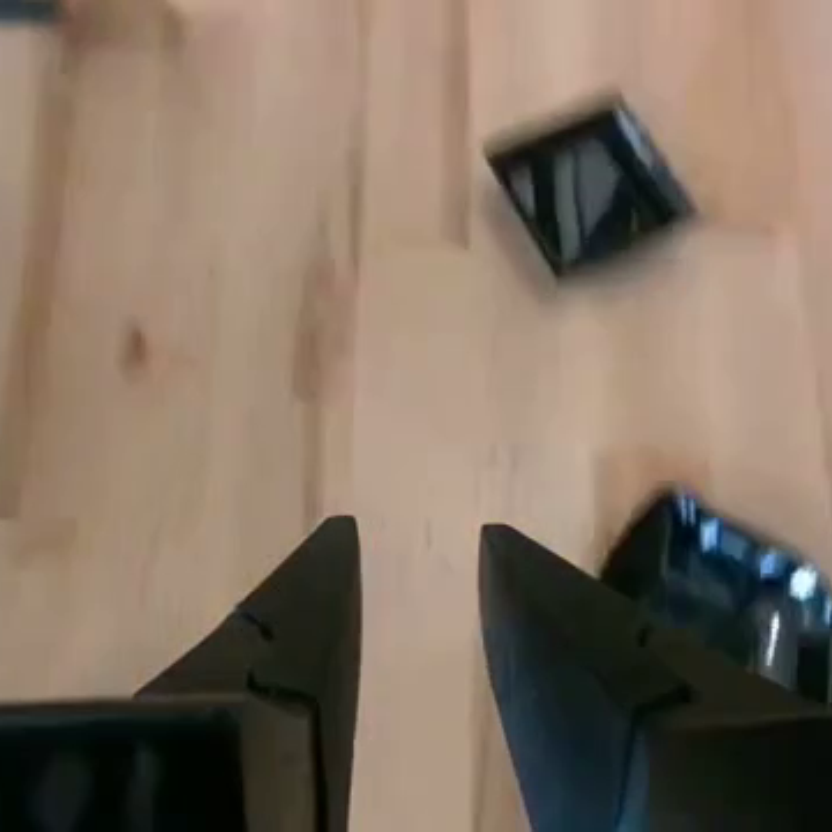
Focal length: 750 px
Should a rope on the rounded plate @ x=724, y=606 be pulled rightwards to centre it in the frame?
No
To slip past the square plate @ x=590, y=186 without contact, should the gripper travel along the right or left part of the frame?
Left
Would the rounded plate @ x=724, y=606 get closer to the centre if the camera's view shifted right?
Yes
